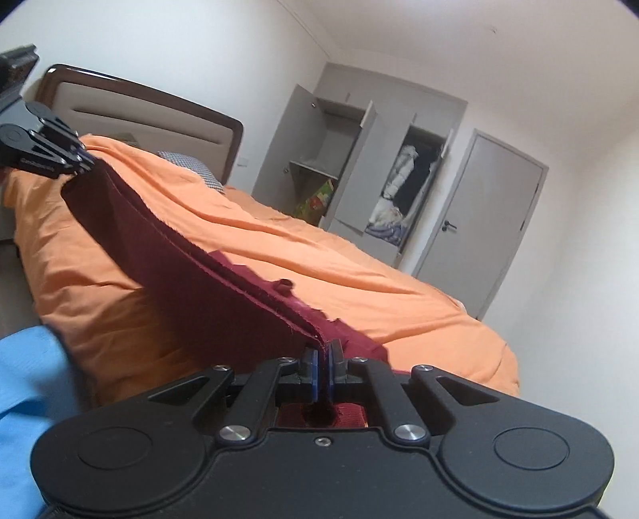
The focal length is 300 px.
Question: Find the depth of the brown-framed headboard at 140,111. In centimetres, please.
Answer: It's about 146.2 cm away.

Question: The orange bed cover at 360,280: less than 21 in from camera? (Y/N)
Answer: N.

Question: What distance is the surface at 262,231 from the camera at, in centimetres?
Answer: About 104.1 cm.

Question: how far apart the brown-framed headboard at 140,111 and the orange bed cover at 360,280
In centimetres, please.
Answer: It's about 179.4 cm.

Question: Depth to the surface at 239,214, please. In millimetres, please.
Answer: About 1078 mm from the camera.

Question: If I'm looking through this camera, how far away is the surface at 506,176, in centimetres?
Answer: Its depth is about 257.3 cm.

